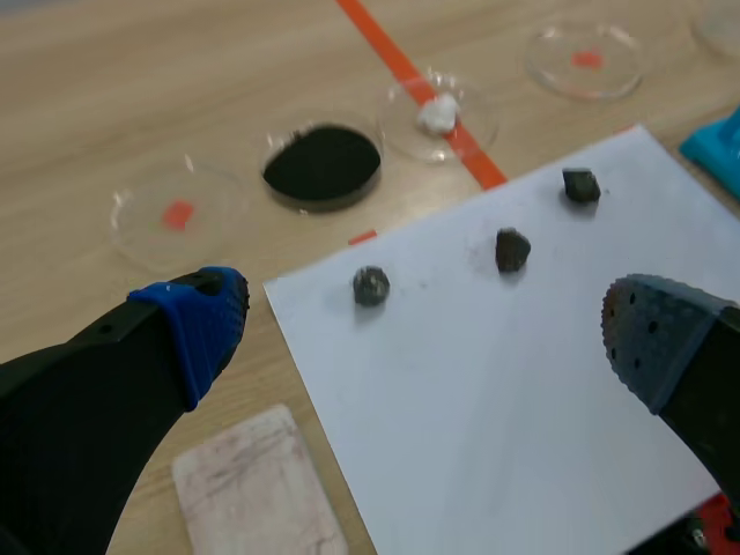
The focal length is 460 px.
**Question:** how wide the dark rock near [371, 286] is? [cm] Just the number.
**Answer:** 2.1

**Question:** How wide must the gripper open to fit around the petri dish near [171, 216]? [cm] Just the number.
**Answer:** 8.9

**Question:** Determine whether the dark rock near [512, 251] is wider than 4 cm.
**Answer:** no

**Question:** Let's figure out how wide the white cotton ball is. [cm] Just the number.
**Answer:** 2.6

